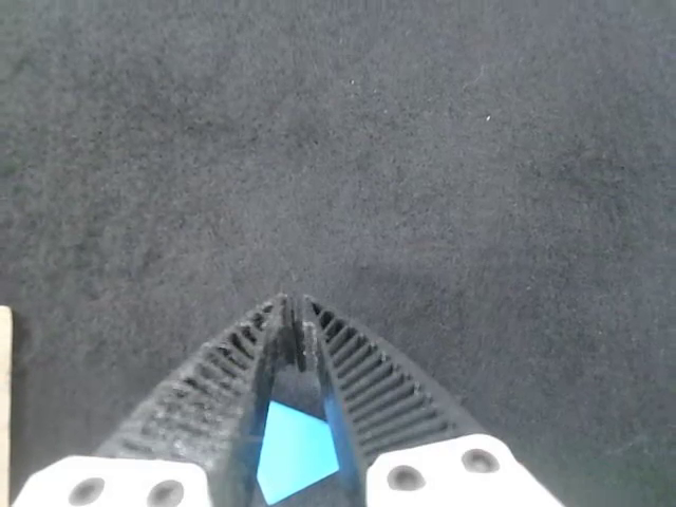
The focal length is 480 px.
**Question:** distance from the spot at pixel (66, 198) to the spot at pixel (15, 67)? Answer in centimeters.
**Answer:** 5.2 cm.

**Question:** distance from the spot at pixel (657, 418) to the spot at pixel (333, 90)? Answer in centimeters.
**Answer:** 14.5 cm.

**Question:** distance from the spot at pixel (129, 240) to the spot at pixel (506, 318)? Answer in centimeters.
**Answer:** 12.2 cm.

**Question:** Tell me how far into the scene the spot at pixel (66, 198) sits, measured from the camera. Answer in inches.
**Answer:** 6.2 in.

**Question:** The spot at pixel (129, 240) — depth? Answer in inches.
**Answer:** 6.1 in.

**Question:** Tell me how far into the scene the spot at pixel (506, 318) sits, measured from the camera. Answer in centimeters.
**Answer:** 14.9 cm.

